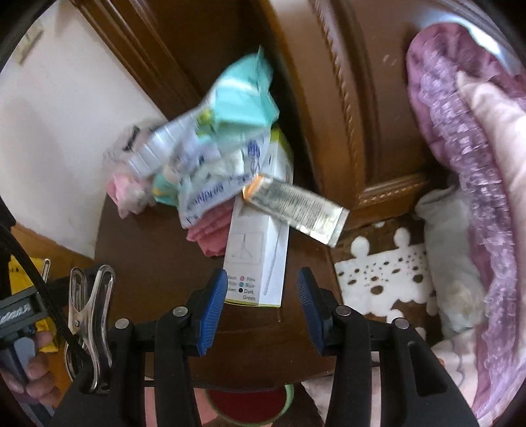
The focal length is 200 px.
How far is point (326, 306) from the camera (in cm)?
8.1
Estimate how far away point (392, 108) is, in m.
0.14
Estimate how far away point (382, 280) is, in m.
0.23
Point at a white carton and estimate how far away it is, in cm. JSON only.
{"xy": [256, 259], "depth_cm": 16.9}
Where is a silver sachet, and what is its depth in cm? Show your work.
Position in the image: (296, 204)
Opposite edges: (249, 183), (342, 230)
Size in the image = √((342 − 249)² + (230 − 183)²) = 104 px
Real size ≈ 9.7 cm
Depth = focal length × real size ÷ size in the image = 200 × 9.7 ÷ 104 = 18.7 cm
